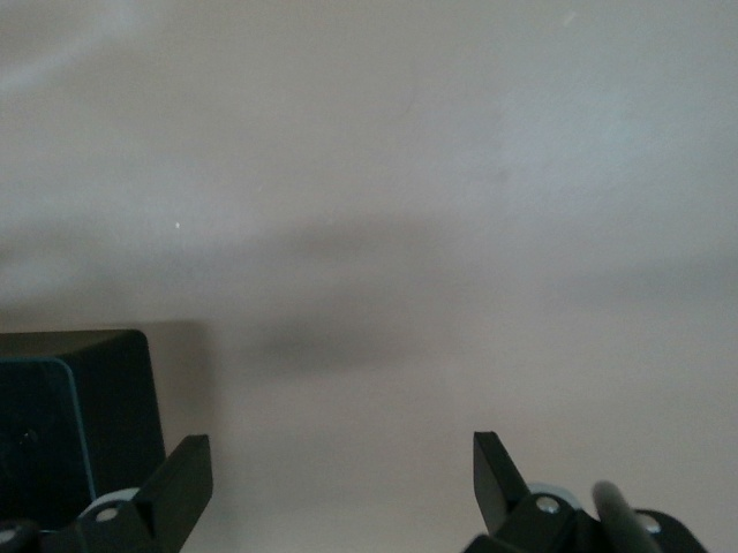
Q1. I need to point straight at the black box at (65, 463). How much left/right, how much up/down?
(1) left 298 millimeters; down 161 millimeters
(2) left 298 millimeters; up 161 millimeters
(3) right 298 millimeters; down 161 millimeters
(4) right 298 millimeters; up 161 millimeters
A1. 1

Q2. Where along the depth axis is the black box at (65, 463), counting from the camera?
(1) 448 millimeters
(2) 244 millimeters
(3) 1509 millimeters
(4) 823 millimeters
A2. 1

